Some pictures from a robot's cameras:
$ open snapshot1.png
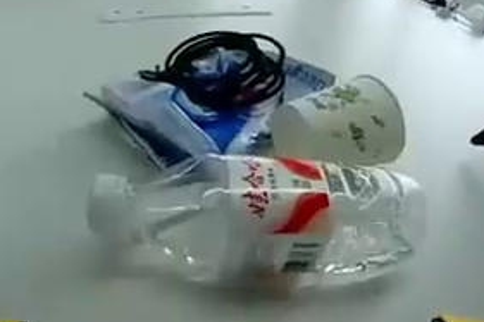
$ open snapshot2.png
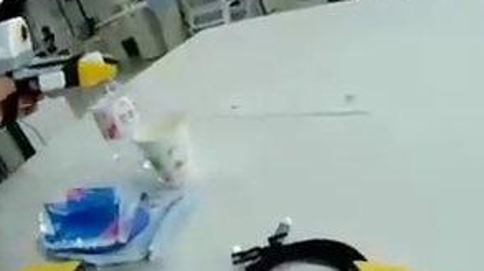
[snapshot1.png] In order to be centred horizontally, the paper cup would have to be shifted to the left.
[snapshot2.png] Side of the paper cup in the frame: left.
